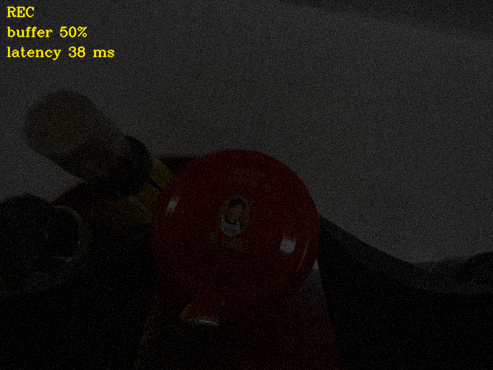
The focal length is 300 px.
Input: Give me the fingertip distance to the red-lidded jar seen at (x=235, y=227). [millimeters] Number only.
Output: 36
